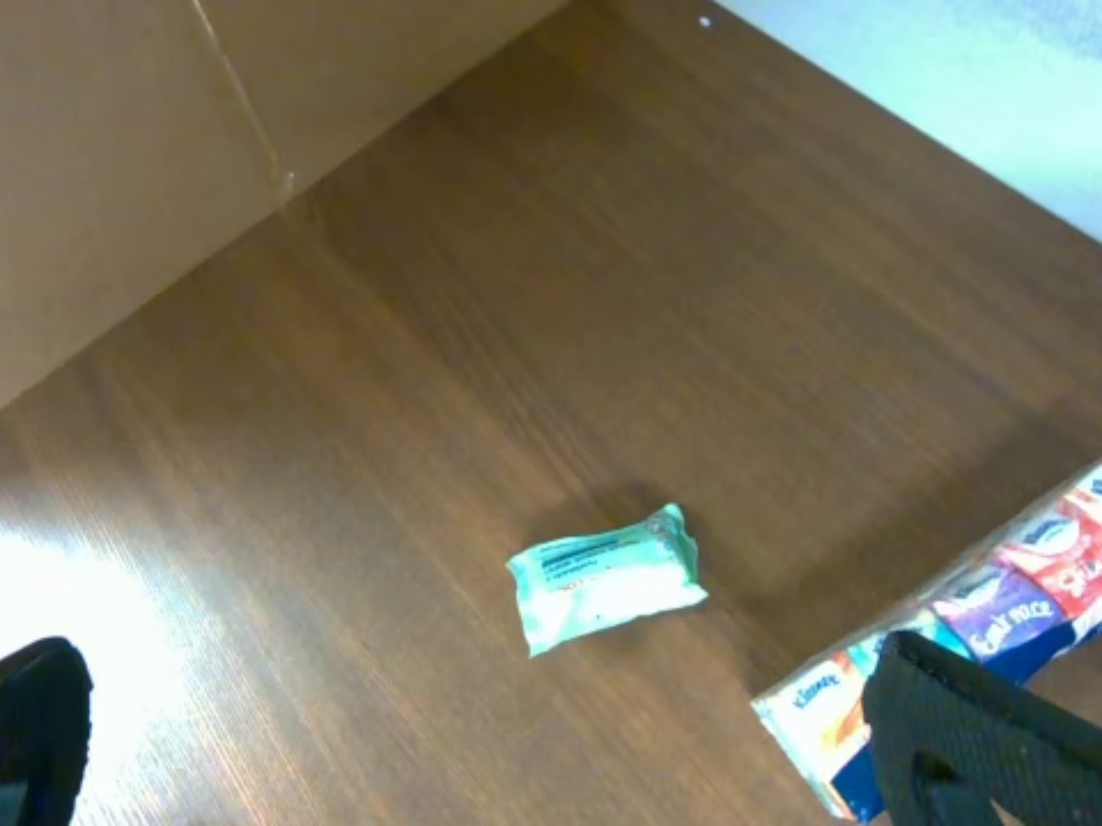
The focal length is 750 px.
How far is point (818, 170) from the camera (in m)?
0.60
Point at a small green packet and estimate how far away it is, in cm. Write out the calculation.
Pixel: (600, 581)
Edge pixels: (520, 605), (697, 548)
Size in pixels = √((697 - 520)² + (605 - 548)²) = 186 px
Actual size ≈ 11.5 cm
Distance from the camera = focal length × actual size / size in pixels = 750 × 11.5 / 186 = 46.4 cm
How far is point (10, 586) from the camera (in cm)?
53.5
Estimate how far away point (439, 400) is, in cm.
55.7
